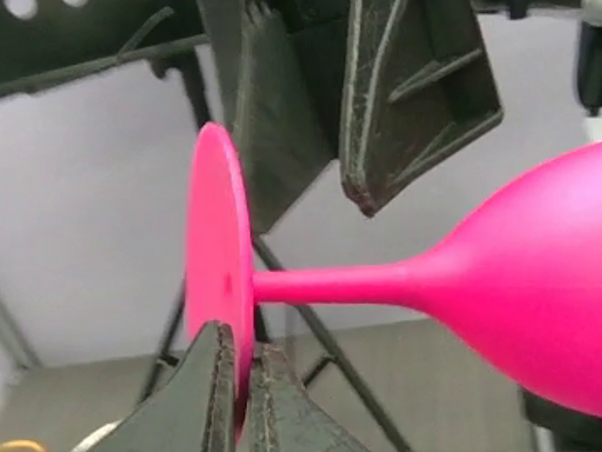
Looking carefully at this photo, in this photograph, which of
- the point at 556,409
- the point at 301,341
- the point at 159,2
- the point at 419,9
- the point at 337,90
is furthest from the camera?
the point at 301,341

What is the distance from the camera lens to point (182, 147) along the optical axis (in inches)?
34.40

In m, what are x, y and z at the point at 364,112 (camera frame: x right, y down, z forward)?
(0.017, -0.031, 0.201)

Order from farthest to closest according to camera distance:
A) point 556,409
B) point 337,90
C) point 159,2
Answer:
point 159,2, point 556,409, point 337,90

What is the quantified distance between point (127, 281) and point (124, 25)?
461 mm

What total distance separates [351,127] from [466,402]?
62.5 centimetres

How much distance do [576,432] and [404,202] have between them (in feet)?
1.216

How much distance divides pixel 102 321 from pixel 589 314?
949 mm

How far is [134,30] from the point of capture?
2.013ft

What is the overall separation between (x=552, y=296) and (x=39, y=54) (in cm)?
53.2

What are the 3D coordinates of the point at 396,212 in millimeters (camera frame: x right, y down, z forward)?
(114, -15, 887)

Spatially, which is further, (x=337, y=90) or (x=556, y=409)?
(x=556, y=409)

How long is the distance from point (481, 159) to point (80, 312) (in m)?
0.594

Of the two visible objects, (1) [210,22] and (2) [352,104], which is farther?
(1) [210,22]

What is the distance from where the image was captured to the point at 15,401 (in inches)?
39.36

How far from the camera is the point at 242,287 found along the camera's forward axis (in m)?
0.139

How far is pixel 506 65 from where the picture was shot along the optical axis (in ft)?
2.572

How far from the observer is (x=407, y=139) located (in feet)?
0.713

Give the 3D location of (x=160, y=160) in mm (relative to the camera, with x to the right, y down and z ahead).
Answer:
(-174, -79, 887)

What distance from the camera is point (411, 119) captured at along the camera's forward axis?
22.2cm

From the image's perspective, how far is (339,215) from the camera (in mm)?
895

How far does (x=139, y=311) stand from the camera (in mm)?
1015
